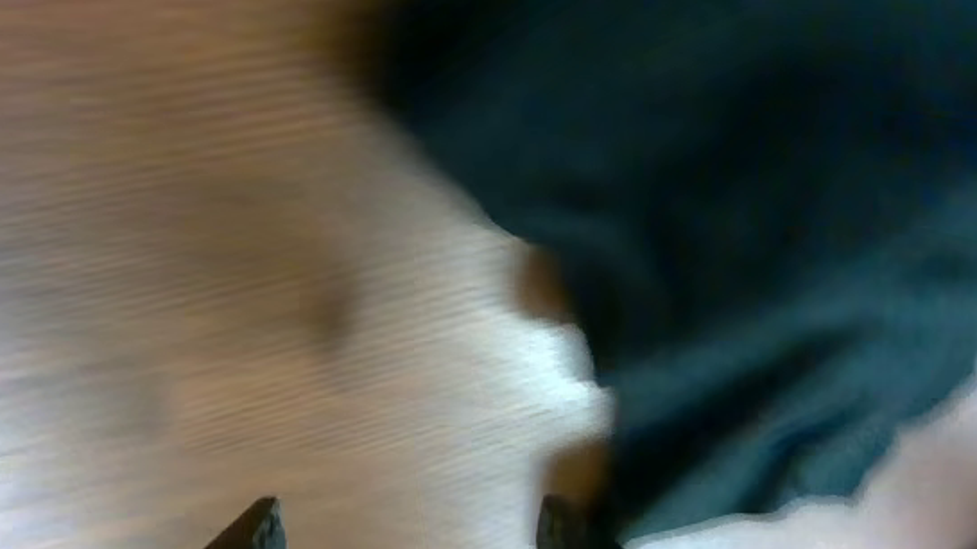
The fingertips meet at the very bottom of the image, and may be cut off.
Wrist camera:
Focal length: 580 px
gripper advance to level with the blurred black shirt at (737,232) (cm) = 4.9
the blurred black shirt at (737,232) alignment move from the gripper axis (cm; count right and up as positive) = [7.0, 3.5]
